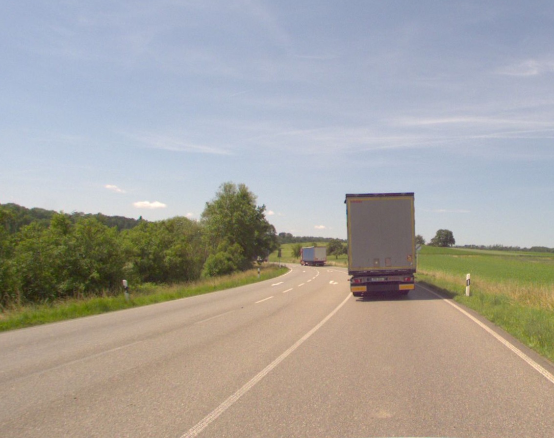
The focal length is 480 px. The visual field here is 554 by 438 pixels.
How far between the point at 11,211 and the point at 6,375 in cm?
1940

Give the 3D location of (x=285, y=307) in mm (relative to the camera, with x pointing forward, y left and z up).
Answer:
(16430, -400, -2970)

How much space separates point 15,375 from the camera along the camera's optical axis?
756 centimetres

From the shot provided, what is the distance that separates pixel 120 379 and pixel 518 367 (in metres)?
5.38

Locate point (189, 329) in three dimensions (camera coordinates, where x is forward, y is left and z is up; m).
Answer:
(11.73, 1.89, -2.55)

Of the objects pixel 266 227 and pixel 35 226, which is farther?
pixel 266 227

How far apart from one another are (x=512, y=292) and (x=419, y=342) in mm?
9310

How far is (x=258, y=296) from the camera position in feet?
75.1

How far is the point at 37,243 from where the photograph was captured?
27.1 metres

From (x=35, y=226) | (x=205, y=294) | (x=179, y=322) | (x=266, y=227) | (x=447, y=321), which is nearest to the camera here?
(x=447, y=321)

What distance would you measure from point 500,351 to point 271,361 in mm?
3672

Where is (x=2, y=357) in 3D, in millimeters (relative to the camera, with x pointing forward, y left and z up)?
(9193, 4408, -2334)

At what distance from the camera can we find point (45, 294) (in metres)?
26.6

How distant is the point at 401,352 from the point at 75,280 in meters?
25.0

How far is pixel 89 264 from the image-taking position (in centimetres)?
3098

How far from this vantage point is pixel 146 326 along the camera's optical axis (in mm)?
12629

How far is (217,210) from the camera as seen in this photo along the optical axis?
79.9 meters

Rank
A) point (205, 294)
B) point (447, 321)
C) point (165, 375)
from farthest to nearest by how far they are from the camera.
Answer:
point (205, 294) → point (447, 321) → point (165, 375)

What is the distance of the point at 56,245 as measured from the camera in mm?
31835

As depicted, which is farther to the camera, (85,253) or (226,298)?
(85,253)

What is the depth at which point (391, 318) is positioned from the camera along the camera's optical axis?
12029 millimetres

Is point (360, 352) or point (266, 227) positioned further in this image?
point (266, 227)

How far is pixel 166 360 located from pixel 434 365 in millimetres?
4236
